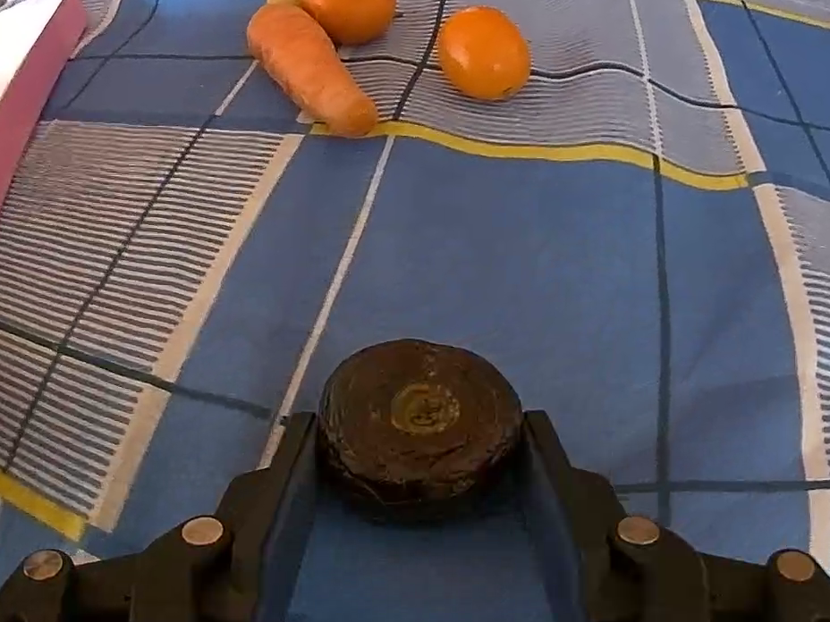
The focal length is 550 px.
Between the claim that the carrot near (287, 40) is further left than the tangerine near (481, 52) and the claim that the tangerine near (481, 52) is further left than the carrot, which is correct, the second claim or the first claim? The first claim.
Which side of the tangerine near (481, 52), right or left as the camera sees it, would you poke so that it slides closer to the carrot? Right.
